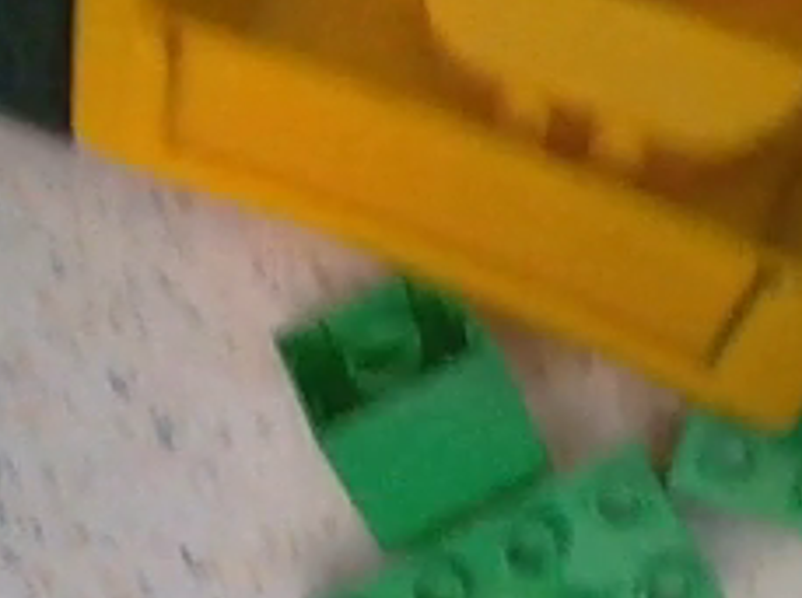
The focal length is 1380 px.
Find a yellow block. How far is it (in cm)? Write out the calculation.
Pixel: (583, 50)
Opposite edges: (430, 7), (776, 132)
Apparent size = sqrt((776 - 430)**2 + (132 - 7)**2) = 368 px
Actual size ~ 5.6 cm
Depth = focal length * actual size / apparent size = 1380 * 5.6 / 368 = 21.0 cm
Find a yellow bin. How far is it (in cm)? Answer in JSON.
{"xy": [253, 54], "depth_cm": 19.9}
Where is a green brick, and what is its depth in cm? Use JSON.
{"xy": [737, 470], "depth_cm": 21.8}
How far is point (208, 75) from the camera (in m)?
0.202
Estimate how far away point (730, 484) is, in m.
0.216
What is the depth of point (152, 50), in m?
0.198
